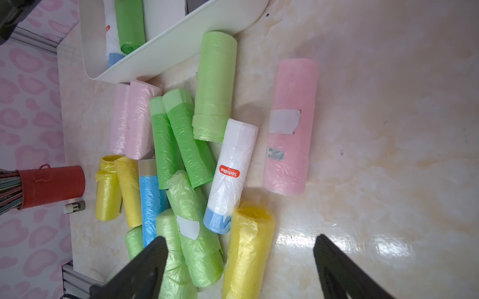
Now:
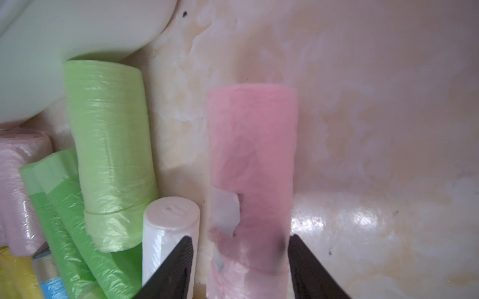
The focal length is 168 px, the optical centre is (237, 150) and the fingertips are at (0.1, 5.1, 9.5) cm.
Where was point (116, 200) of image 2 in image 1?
[215, 108]
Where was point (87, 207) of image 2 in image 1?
[197, 111]
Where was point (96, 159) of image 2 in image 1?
[210, 82]
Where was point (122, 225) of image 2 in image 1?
[215, 124]
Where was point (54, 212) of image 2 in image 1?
[167, 124]
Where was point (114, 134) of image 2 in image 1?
[222, 71]
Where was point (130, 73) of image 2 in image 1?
[235, 42]
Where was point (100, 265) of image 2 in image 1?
[191, 156]
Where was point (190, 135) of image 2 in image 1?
[259, 83]
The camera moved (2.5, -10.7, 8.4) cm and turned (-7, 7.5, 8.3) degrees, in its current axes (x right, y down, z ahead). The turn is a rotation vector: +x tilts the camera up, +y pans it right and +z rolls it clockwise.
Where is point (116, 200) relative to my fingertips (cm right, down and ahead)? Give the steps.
In image 1: (215, 108)
Lens distortion: small, but non-square pixels can throw off triangulation
Estimated depth ≈ 12.7 cm
Right of the camera ≈ -9.1 cm
Down from the camera ≈ 3.6 cm
From the fingertips = (right, down, depth) - fingertips = (-9.1, 3.6, 12.7) - (0.1, 5.1, 9.5) = (-9.2, -1.5, 3.2) cm
If I closed now, would that point be between the fingertips? no
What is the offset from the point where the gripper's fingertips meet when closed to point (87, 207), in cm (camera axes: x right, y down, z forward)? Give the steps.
In image 1: (197, 111)
Lens distortion: small
Without the rotation = (197, 111) rotated by (7, -7.5, -8.3) degrees = (164, 95)
Shift in y = 95 - 207 = -112 px
Pixels from centre = 95 - 150 = -55 px
Depth = (focal length · move down - pixels from centre · move ahead) / shift = (168 · (-10.7) - (-55) · 8.4) / (-112) = (-1797.6 - (-462)) / (-112) = -1335.6 / (-112) = 11.9 cm
Right of the camera ≈ -10.6 cm
Down from the camera ≈ 3.8 cm
From the fingertips = (right, down, depth) - fingertips = (-10.6, 3.8, 11.9) - (0.1, 5.1, 9.5) = (-10.7, -1.3, 2.4) cm
If I closed now, would that point be between the fingertips? no
